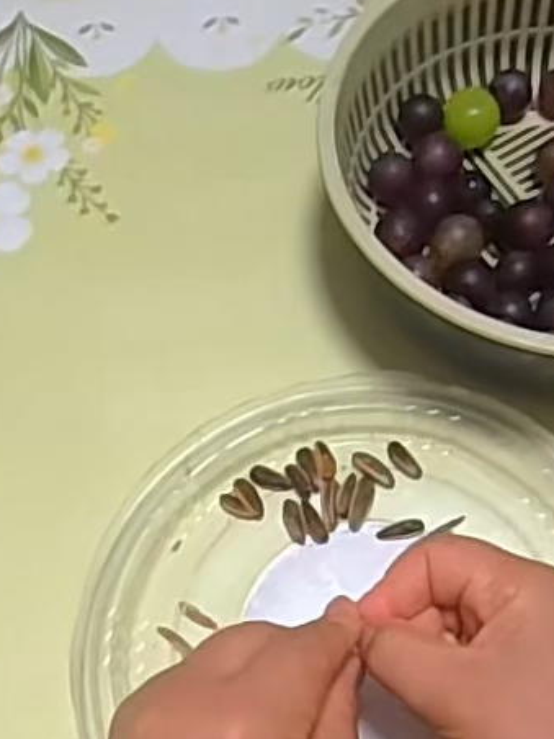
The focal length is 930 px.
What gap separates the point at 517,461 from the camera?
408 millimetres

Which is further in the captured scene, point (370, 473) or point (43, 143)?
point (43, 143)

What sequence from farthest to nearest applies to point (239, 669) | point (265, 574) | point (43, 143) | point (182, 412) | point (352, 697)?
point (43, 143) → point (182, 412) → point (265, 574) → point (352, 697) → point (239, 669)

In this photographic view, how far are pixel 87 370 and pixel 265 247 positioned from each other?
10.9cm

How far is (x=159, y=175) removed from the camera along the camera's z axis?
1.699ft

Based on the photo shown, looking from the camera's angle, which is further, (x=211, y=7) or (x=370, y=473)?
(x=211, y=7)

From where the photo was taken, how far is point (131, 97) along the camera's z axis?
0.547m

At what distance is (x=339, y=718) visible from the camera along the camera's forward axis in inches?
11.48

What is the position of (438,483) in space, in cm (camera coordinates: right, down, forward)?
(7.3, 5.1, 41.3)

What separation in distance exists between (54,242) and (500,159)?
23.5cm

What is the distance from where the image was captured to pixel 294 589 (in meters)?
0.392

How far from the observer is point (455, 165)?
1.545 feet

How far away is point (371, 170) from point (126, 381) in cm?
15.9

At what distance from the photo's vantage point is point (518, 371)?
0.433 meters

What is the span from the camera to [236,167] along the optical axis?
0.517 meters

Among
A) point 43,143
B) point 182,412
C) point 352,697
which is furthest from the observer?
point 43,143

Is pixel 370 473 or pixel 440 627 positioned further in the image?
pixel 370 473

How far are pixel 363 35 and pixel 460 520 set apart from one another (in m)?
0.223

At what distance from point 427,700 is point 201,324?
0.245 meters

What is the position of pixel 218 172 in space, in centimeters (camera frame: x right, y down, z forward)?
(-3.0, -10.2, 51.6)

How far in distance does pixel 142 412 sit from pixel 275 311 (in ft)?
0.269

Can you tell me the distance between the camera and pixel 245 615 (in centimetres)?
38.8

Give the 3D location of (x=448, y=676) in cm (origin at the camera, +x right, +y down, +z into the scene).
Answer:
(5.4, 9.6, 27.8)
